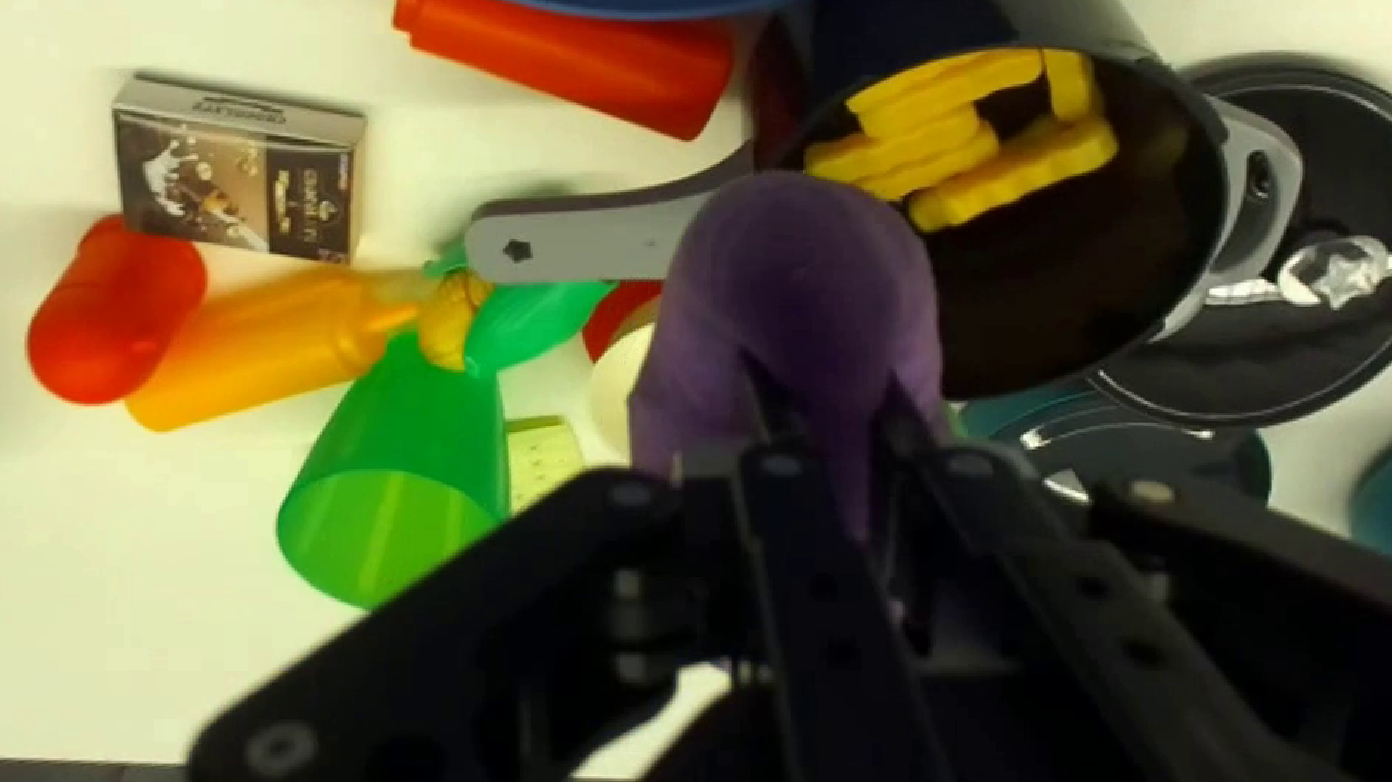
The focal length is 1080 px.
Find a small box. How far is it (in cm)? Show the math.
Position in the image: (242, 173)
Edges: (113, 148), (355, 188)
Size in pixels = sqrt((355 - 113)^2 + (188 - 148)^2) = 245 px
True size: about 7.5 cm
Distance = focal length * true size / size in pixels = 1080 * 7.5 / 245 = 33.1 cm
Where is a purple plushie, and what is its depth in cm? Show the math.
Position in the image: (811, 267)
Edges: (659, 298), (942, 397)
Size in pixels = sqrt((942 - 659)^2 + (397 - 298)^2) = 300 px
True size: about 4.6 cm
Distance = focal length * true size / size in pixels = 1080 * 4.6 / 300 = 16.6 cm
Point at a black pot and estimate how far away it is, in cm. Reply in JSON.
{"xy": [1082, 297], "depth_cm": 31.4}
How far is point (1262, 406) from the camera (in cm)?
36.4
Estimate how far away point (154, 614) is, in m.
0.513
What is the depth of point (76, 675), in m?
0.548
